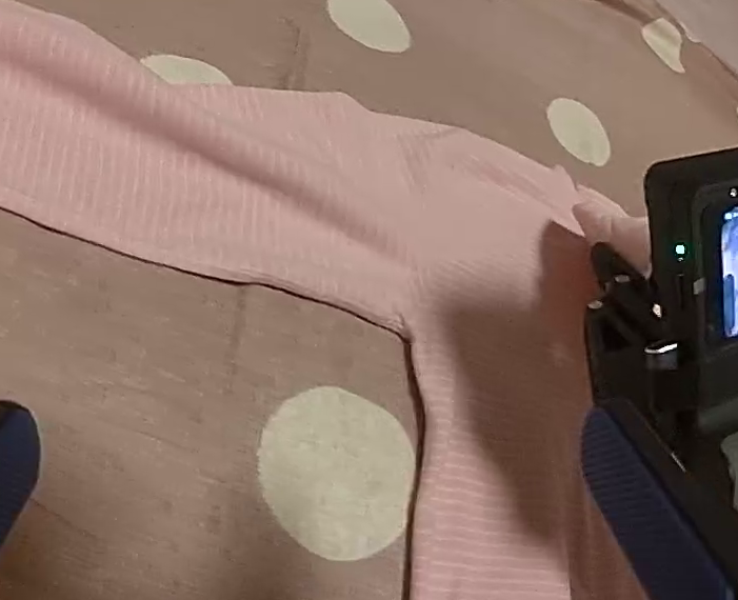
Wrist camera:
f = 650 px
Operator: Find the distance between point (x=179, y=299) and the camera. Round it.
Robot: 10 inches
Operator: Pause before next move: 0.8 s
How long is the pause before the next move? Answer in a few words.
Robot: 0.8 s
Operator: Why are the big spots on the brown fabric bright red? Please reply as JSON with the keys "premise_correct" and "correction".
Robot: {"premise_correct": false, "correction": "The spots on the brown fabric are pale cream, not bright red."}
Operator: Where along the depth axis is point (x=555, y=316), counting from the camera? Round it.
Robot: 14 inches
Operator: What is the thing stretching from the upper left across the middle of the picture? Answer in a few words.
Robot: A pink striped garment
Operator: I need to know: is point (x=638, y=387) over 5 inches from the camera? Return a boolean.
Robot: true
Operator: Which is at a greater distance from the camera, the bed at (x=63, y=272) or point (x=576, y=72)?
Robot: point (x=576, y=72)
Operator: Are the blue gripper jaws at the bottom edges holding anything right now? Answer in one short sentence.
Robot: No, the blue jaws are open with nothing between their tips.
